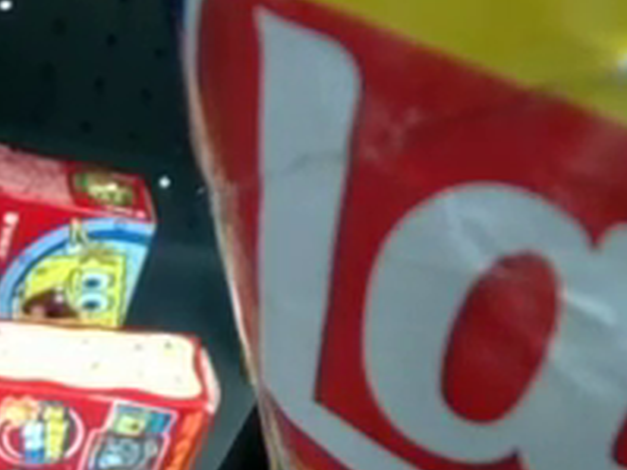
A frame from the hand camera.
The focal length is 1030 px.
Order pixel (61, 276) and pixel (146, 52) by distance to the camera: which is closest? Tell me briefly.
Answer:
The nearer to the camera, of pixel (61, 276) and pixel (146, 52), is pixel (61, 276).
Order pixel (360, 70) and pixel (133, 260) by distance to the camera: which is closest? Tell me briefly.
Answer:
The nearer to the camera, of pixel (360, 70) and pixel (133, 260), is pixel (360, 70).
Order pixel (92, 29) and pixel (351, 4) by distance to the camera: which is closest? Tell me briefly.
Answer:
The nearer to the camera, of pixel (92, 29) and pixel (351, 4), is pixel (351, 4).
